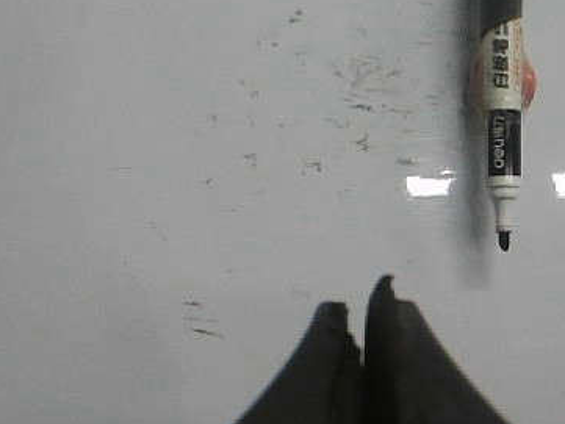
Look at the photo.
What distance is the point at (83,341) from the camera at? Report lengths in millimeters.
349 millimeters
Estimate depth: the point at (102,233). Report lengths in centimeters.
34.9 centimeters
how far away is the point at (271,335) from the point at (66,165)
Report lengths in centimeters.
11.7 centimeters
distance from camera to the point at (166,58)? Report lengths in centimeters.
34.9 centimeters
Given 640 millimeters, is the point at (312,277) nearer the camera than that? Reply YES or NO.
YES
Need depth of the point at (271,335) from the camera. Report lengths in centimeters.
34.1 centimeters
